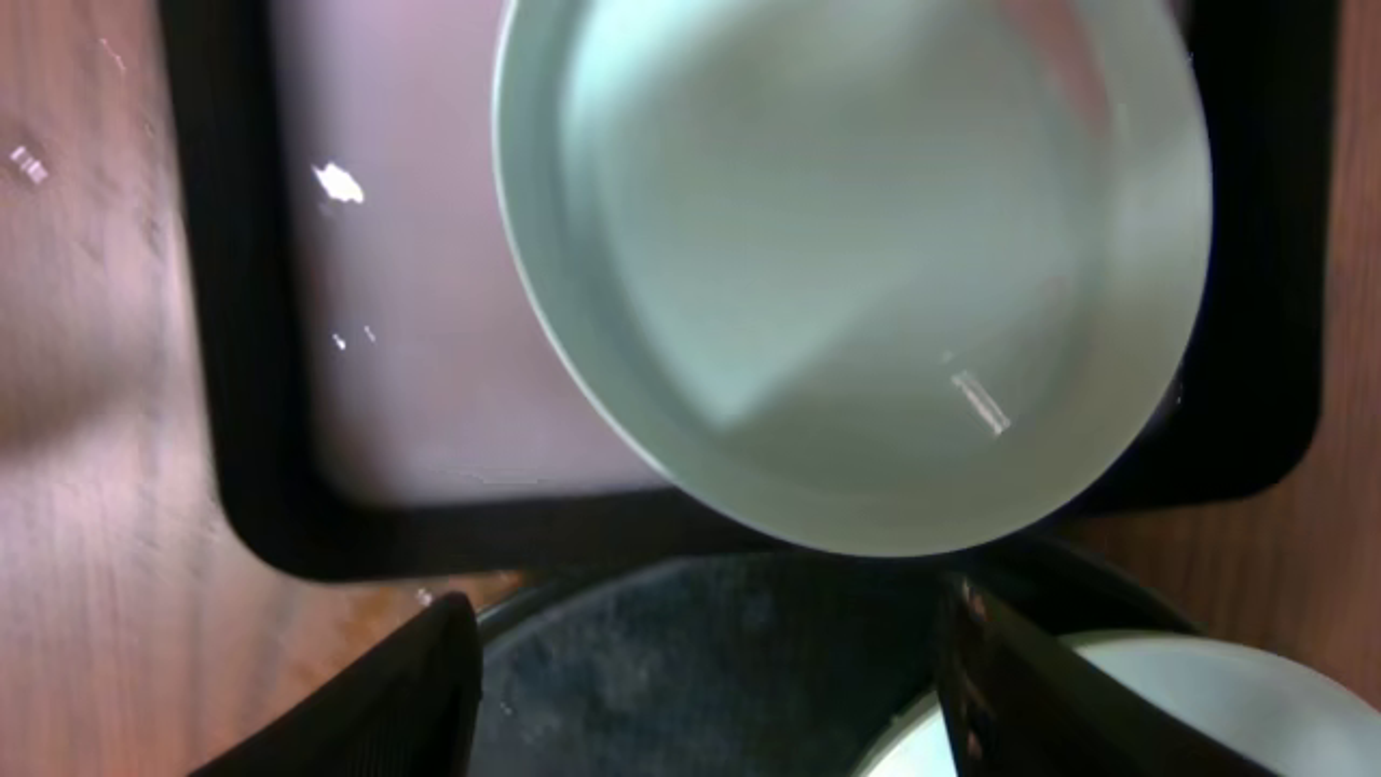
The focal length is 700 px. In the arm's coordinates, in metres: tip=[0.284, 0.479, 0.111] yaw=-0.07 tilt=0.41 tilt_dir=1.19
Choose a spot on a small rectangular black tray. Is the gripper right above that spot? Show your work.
Small rectangular black tray: at (1235, 434)
Going straight down, the gripper lands at: (635, 490)
Offset right in the picture ≈ 0.167 m
Offset up in the picture ≈ 0.018 m
Picture right, in the arm's axes = (cos(yaw), sin(yaw)) = (cos(-0.07), sin(-0.07)) = (0.998, -0.070)
Picture up, in the arm's axes = (-sin(yaw), cos(yaw)) = (0.070, 0.998)
Move = offset right × picture right + offset up × picture up = 0.167 × (0.998, -0.070) + 0.018 × (0.070, 0.998) = (0.168, 0.006) m
Target = tip + move = (0.284, 0.479) + (0.168, 0.006) = (0.452, 0.485) m
Length of the move = √(0.168² + 0.006²) = 0.168 m
Lined up (within 0.02 m)? 0.168 ≥ 0.02, so no
